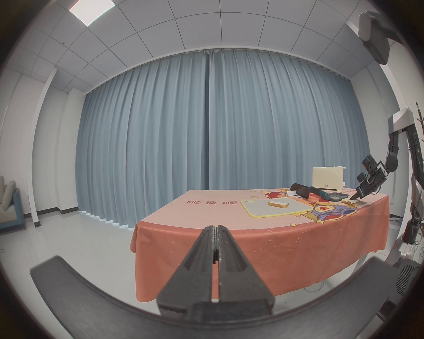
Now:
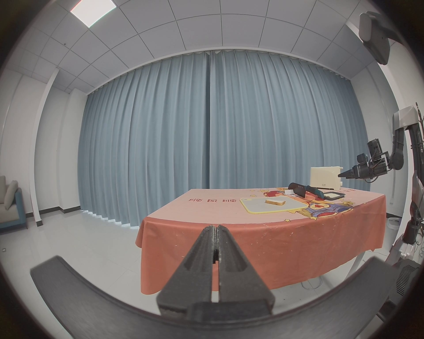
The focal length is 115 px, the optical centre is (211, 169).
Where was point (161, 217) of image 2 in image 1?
[156, 222]
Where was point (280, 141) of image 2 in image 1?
[281, 141]
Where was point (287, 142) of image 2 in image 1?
[288, 141]
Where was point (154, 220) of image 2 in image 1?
[148, 225]
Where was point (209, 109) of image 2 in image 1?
[209, 108]
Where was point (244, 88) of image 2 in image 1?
[243, 87]
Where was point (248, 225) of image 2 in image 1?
[251, 230]
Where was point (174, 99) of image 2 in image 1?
[173, 98]
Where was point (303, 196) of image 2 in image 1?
[307, 198]
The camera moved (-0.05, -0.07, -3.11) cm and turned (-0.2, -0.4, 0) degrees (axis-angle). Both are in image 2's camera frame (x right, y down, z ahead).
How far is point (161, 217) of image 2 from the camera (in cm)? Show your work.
In image 1: (156, 222)
Lens distortion: too large to triangulate
Estimated depth ≈ 32.8 cm
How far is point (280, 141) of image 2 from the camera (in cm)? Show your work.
In image 1: (281, 141)
Lens distortion: too large to triangulate
Estimated depth ≈ 125.8 cm
